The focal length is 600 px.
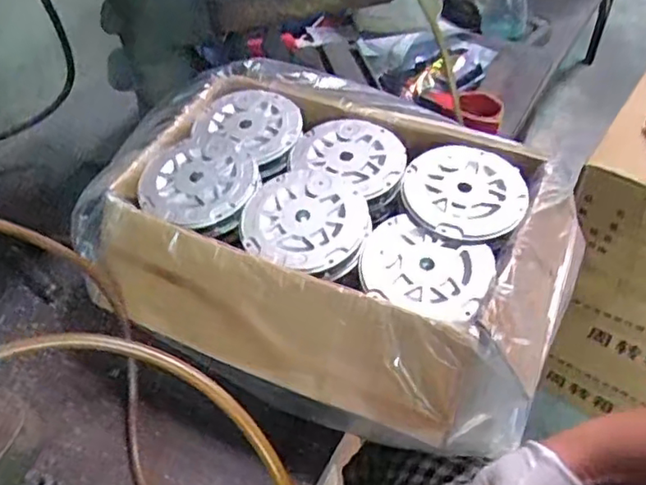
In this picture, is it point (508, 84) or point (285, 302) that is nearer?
point (285, 302)

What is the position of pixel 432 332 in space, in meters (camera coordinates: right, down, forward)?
(0.101, 0.082, 0.550)

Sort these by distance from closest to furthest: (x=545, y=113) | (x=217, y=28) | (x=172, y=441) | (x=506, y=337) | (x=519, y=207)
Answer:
(x=506, y=337) → (x=519, y=207) → (x=172, y=441) → (x=217, y=28) → (x=545, y=113)

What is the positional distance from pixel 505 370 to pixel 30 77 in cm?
114.8

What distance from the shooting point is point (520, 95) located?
3.882 ft

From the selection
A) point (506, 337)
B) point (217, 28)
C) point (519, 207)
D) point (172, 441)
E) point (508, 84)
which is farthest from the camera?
point (508, 84)

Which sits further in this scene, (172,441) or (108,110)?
(108,110)

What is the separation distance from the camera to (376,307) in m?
0.562

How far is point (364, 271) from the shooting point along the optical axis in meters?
0.635

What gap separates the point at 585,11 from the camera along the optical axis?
5.125ft

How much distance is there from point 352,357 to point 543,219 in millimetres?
250

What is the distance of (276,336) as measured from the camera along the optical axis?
23.81 inches

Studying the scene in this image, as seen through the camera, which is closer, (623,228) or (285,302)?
(285,302)

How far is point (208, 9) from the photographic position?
2.985 feet

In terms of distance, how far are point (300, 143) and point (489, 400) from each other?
0.370m

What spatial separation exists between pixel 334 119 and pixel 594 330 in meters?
0.721

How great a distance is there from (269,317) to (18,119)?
100.5 cm

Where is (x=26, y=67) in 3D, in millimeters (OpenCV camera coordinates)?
(-607, -357, 1252)

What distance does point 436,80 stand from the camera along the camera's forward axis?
107.9cm

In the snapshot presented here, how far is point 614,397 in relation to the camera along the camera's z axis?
1.281 m

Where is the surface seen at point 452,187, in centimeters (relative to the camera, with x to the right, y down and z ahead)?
(14.2, -6.0, 65.9)

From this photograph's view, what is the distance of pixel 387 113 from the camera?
2.493 ft

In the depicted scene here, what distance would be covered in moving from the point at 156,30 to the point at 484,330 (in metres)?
0.679
